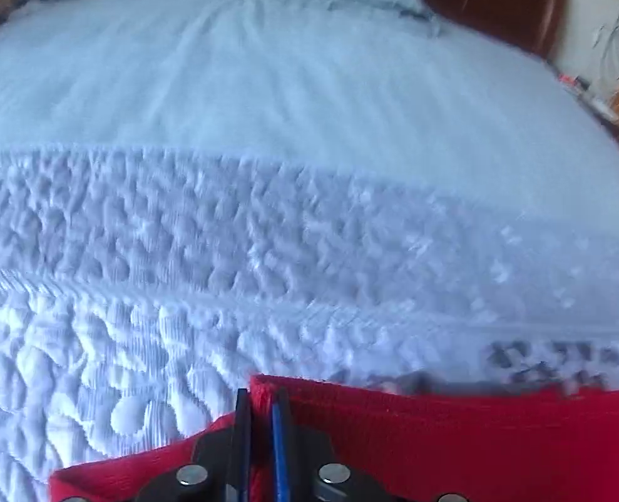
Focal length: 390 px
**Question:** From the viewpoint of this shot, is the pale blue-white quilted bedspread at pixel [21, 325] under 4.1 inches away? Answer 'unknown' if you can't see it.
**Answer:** no

